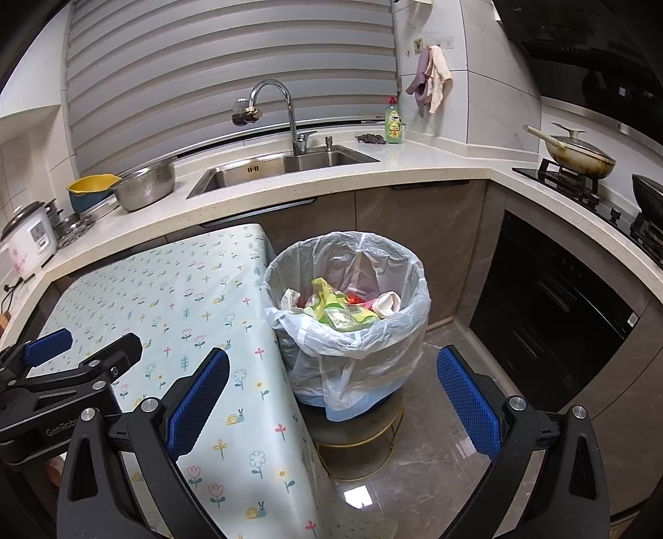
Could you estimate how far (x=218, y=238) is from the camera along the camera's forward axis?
1.724ft

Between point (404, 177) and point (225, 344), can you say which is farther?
point (404, 177)

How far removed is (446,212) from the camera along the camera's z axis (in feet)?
2.523

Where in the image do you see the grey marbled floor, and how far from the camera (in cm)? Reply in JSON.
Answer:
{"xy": [431, 419], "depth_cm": 83.8}

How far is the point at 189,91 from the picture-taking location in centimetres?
75.1

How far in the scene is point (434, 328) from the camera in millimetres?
1164

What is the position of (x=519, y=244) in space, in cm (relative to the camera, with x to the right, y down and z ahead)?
(62.0, -11.5, 68.8)

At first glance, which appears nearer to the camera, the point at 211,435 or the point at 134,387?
the point at 211,435

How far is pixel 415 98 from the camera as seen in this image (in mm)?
935

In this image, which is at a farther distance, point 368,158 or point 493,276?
point 493,276

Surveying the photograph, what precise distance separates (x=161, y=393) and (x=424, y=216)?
0.785 meters

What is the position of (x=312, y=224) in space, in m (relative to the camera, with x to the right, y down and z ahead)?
(-0.054, -0.142, 0.659)

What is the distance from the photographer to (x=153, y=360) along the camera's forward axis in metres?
0.269

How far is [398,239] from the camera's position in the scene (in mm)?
775

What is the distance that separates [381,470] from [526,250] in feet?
2.934

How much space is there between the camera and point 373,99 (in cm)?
102.2

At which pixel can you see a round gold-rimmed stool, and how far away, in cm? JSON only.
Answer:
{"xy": [356, 435], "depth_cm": 45.6}

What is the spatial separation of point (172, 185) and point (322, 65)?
2.702ft

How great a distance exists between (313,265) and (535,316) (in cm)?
76.7
